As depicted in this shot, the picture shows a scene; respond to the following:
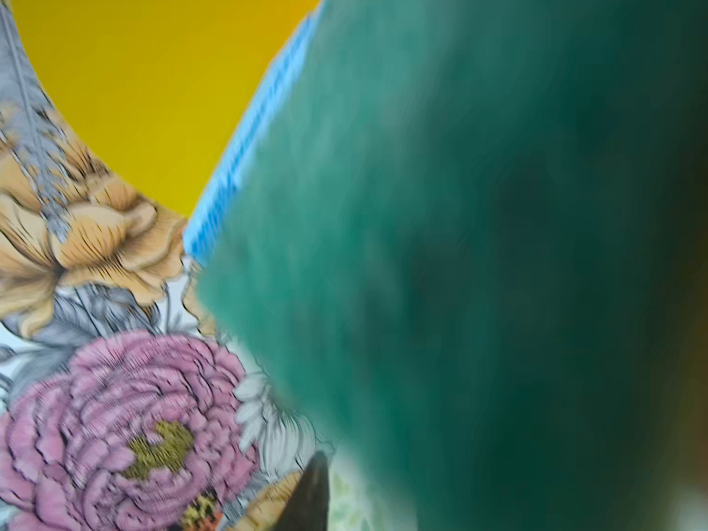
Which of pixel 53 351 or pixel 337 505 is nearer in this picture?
pixel 53 351

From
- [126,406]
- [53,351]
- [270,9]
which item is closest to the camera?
[270,9]

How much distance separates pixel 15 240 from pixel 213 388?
31.3cm

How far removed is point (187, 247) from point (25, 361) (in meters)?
0.456

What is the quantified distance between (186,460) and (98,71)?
1.807ft

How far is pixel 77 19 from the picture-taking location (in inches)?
7.09

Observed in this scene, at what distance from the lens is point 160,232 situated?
19.18 inches

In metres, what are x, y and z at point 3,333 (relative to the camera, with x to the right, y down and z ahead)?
(-0.435, 0.079, 0.413)

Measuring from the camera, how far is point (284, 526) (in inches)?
2.43

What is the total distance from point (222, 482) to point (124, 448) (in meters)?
0.173

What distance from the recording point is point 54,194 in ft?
1.406

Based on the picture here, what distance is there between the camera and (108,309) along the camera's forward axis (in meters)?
0.464

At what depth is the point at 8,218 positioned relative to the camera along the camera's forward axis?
41.0cm

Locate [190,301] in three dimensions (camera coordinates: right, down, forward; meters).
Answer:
(-0.259, 0.056, 0.515)

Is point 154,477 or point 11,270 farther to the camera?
point 154,477

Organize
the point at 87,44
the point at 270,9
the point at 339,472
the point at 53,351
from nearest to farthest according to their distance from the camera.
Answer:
the point at 87,44 → the point at 270,9 → the point at 53,351 → the point at 339,472

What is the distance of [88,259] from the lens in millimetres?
449

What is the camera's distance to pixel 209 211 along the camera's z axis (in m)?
0.153

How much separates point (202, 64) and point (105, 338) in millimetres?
423

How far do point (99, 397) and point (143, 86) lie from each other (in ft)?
1.499

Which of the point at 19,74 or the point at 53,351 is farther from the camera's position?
the point at 53,351

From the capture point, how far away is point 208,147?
0.215 metres

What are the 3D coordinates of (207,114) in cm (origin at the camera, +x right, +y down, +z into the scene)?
(-9.2, -8.9, 21.3)
